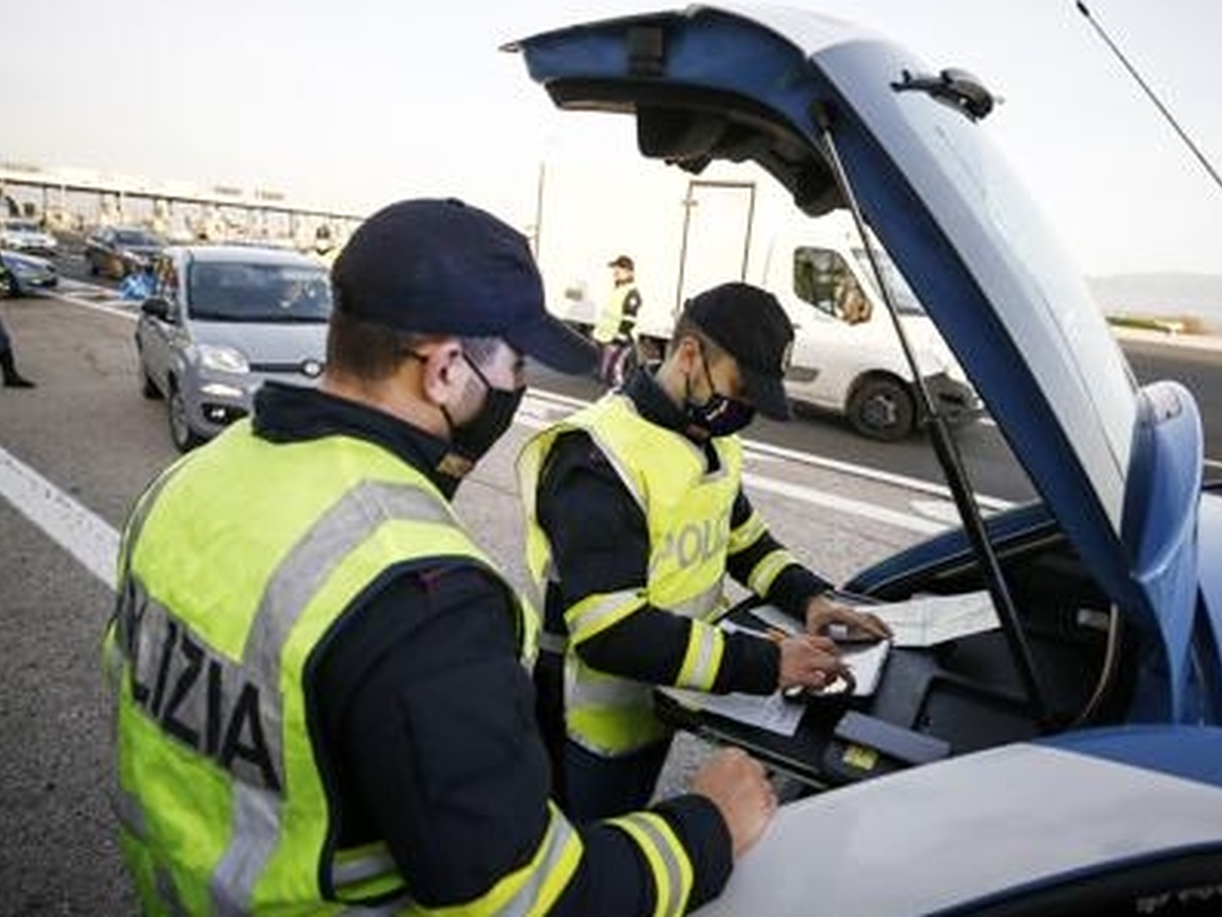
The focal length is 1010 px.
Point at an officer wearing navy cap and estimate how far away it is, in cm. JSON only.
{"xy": [666, 549], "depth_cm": 178.8}
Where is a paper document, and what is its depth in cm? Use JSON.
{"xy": [743, 709], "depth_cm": 159.1}
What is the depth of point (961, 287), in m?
1.213
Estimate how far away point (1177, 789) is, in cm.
110.5
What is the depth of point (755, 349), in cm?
184.4
